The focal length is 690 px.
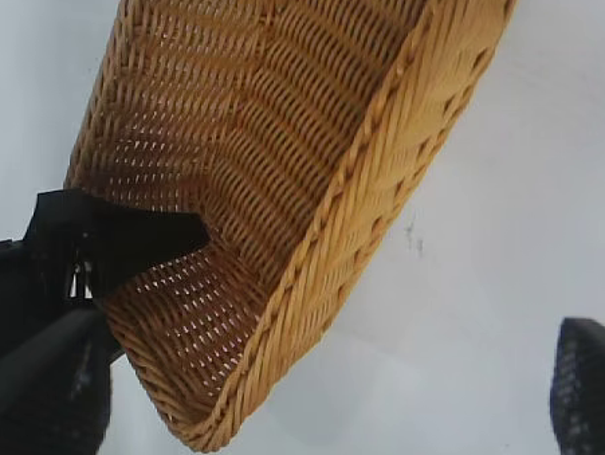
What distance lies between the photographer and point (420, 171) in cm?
31.3

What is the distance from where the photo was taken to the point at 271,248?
1.278 ft

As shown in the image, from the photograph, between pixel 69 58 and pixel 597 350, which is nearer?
pixel 597 350

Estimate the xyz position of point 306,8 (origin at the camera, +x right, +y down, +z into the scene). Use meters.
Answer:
(0.002, -0.117, 0.363)

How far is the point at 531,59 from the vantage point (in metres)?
0.283

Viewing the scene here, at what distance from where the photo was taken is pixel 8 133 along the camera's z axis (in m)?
0.623

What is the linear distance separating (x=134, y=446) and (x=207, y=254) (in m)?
0.187

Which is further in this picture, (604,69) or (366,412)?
(366,412)

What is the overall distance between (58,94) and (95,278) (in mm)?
264

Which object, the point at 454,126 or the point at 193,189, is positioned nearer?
the point at 454,126

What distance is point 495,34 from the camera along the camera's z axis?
0.909 feet

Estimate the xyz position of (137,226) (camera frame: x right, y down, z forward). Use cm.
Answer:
(-8.7, -0.1, 37.0)

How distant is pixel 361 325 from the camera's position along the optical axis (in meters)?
0.353

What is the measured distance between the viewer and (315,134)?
0.364 m

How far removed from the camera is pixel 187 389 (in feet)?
1.112

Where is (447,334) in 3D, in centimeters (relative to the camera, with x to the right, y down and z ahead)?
(6.7, 4.9, 31.8)

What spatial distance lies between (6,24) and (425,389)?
1.647ft

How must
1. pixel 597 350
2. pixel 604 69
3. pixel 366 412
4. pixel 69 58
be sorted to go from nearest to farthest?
pixel 597 350 → pixel 604 69 → pixel 366 412 → pixel 69 58

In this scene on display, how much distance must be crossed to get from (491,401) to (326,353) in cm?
9.7

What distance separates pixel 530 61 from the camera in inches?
11.16

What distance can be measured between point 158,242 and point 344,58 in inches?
5.59

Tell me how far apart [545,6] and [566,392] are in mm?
209

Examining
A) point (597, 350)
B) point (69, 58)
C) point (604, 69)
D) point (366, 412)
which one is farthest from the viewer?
point (69, 58)
